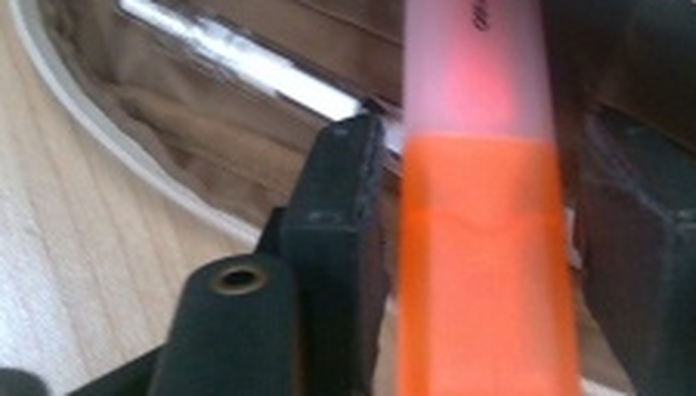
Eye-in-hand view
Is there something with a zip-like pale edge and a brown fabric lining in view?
Yes, an open pouch with a brown lining and a pale edge is in view.
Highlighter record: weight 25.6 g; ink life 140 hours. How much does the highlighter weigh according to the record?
25.6 g
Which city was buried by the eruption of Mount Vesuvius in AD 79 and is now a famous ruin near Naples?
Pompeii was buried by the eruption of Mount Vesuvius in AD 79.
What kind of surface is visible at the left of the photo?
A light wood-grain surface
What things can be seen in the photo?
A highlighter, a pen-like object, an open pouch and black gripper jaws
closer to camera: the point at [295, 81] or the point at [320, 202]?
Should be the point at [320, 202].
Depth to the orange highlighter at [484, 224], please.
About 8.1 cm.
